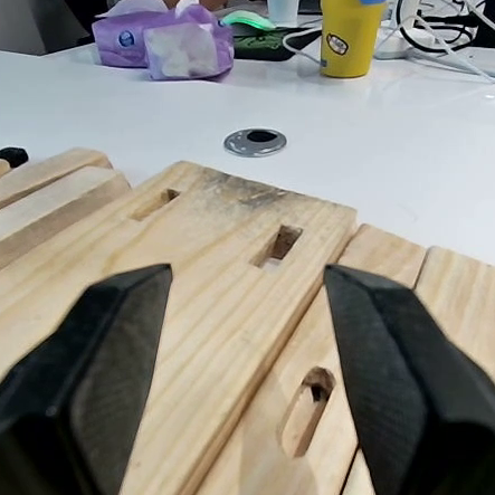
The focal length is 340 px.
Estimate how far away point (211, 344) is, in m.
0.134
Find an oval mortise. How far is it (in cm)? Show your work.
Location: (304, 412)
Opposite edges: (287, 454), (322, 369)
Apparent size = sqrt((322 - 287)^2 + (454 - 369)^2) = 92 px
Physical size: about 3.2 cm
Depth = focal length * physical size / apparent size = 340 * 3.2 / 92 = 11.8 cm
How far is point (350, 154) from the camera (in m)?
0.292
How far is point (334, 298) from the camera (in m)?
0.095
